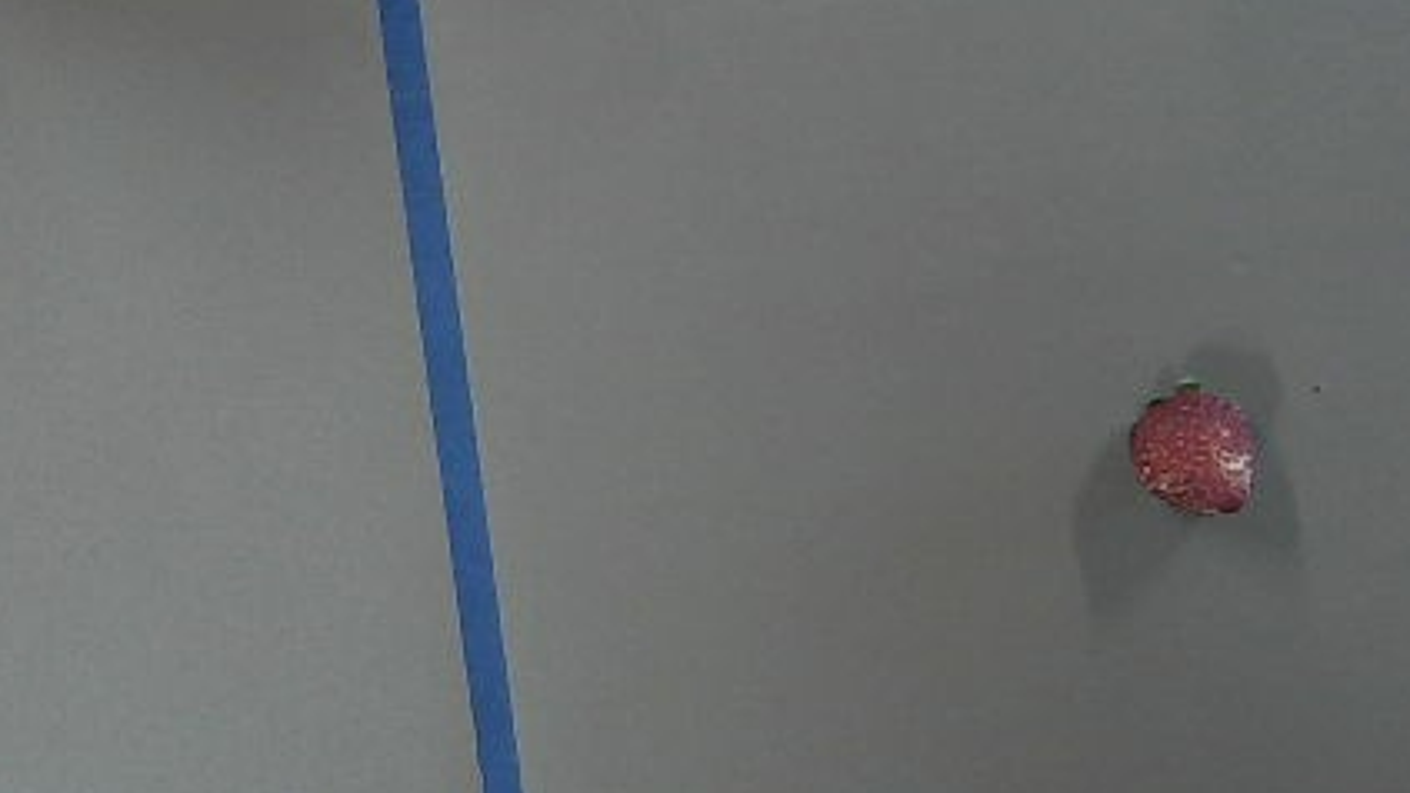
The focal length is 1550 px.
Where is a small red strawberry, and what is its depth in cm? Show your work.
Pixel: (1195, 444)
Edges: (1137, 420), (1253, 478)
Size in pixels = sqrt((1253 - 1137)^2 + (478 - 420)^2) = 130 px
True size ≈ 3.1 cm
Distance = focal length * true size / size in pixels = 1550 * 3.1 / 130 = 37.0 cm
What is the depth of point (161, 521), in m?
0.376
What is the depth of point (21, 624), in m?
0.373
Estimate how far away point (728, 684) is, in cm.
39.4
